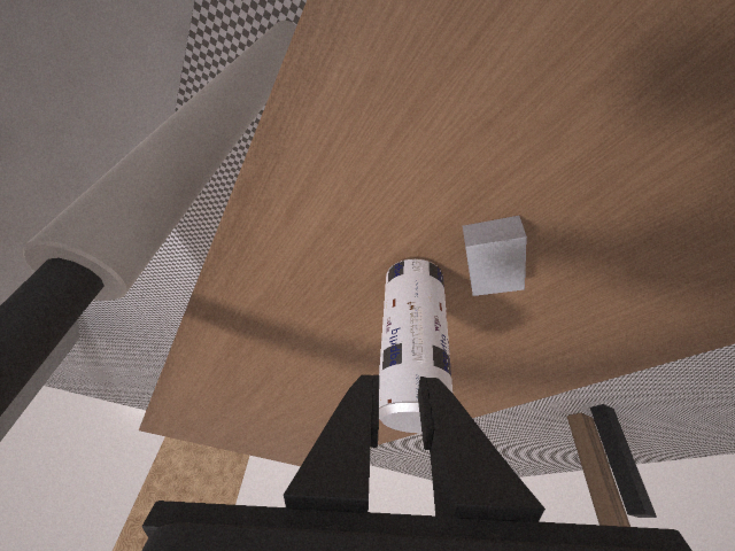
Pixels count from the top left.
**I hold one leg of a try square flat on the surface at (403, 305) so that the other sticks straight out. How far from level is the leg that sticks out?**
About 0 degrees

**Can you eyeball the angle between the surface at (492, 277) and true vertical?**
About 90 degrees

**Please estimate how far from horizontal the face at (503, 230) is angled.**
About 90 degrees

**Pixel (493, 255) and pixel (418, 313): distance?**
About 72 millimetres

